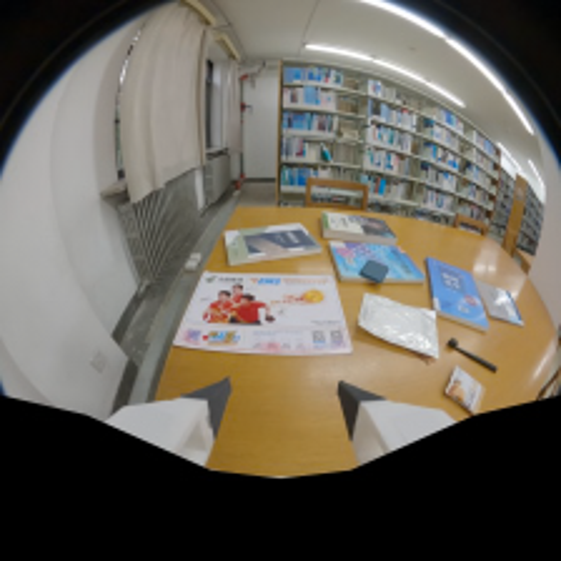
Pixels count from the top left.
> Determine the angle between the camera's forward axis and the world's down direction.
52°.
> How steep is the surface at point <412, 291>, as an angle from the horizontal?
0°.
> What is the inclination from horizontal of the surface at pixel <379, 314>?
4°.
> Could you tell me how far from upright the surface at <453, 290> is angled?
89°.
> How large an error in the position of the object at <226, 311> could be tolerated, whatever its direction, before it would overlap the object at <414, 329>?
2.0cm.
